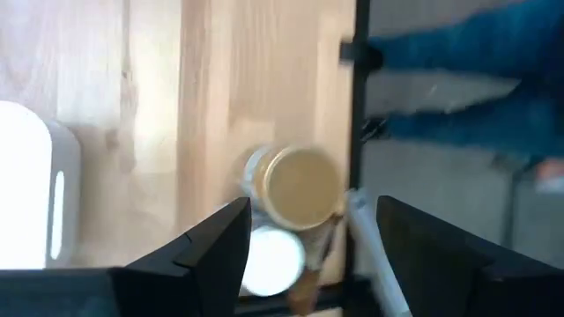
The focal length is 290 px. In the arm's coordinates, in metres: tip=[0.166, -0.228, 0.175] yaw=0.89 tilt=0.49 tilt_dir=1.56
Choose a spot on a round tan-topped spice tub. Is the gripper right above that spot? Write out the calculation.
Round tan-topped spice tub: pixel (293, 184)
Going straight down, the gripper lands at: (223, 172)
Gap right in the image ≈ 0.025 m
Gap up in the image ≈ 0.000 m
Image right, in the arm's axes = (cos(yaw), sin(yaw)) = (cos(0.89), sin(0.89)) = (0.629, 0.777)
Image up, in the arm's axes = (-sin(yaw), cos(yaw)) = (-0.777, 0.629)
Move = gap right × image right + gap up × image up = 0.025 × (0.629, 0.777) + 0.000 × (-0.777, 0.629) = (0.016, 0.019) m
Goal = tip + move = (0.166, -0.228) + (0.016, 0.019) = (0.182, -0.209) m
Length of the move = √(0.016² + 0.019²) = 0.025 m
Lined up (within 0.02 m)? 0.025 ≥ 0.02, so no
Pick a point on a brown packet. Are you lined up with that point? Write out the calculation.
Brown packet: pixel (315, 238)
Going straight down, the gripper lands at: (223, 172)
Gap right in the image ≈ 0.043 m
Gap up in the image ≈ -0.039 m
Image right, in the arm's axes = (cos(yaw), sin(yaw)) = (cos(0.89), sin(0.89)) = (0.629, 0.777)
Image up, in the arm's axes = (-sin(yaw), cos(yaw)) = (-0.777, 0.629)
Move = gap right × image right + gap up × image up = 0.043 × (0.629, 0.777) + (-0.039) × (-0.777, 0.629) = (0.057, 0.009) m
Goal = tip + move = (0.166, -0.228) + (0.057, 0.009) = (0.223, -0.219) m
Length of the move = √(0.057² + 0.009²) = 0.058 m
Lined up (within 0.02 m)? 0.058 ≥ 0.02, so no
